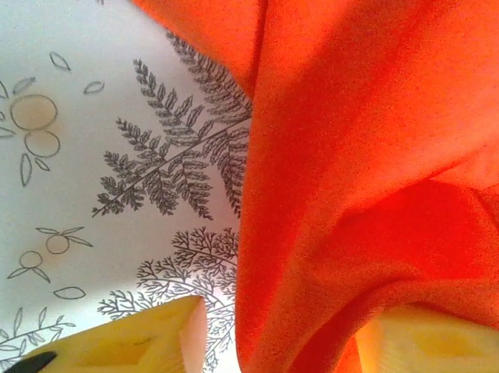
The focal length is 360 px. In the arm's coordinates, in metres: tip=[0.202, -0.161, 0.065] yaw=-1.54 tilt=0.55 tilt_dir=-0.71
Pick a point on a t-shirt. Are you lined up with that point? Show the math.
T-shirt: pixel (371, 145)
Where the gripper would land: (233, 263)
Error right in the image ≈ 0.037 m
Error up in the image ≈ 0.045 m
Image right, in the arm's axes = (cos(yaw), sin(yaw)) = (cos(-1.54), sin(-1.54)) = (0.031, -1.000)
Image up, in the arm's axes = (-sin(yaw), cos(yaw)) = (1.000, 0.031)
Move = error right · image right + error up · image up = 0.037 · (0.031, -1.000) + 0.045 · (1.000, 0.031) = (0.046, -0.036) m
Target = tip + move = (0.202, -0.161) + (0.046, -0.036) = (0.248, -0.197) m
Length of the move = √(0.046² + (-0.036)²) = 0.058 m
Lined up (within 0.02 m)? 0.058 ≥ 0.02, so no
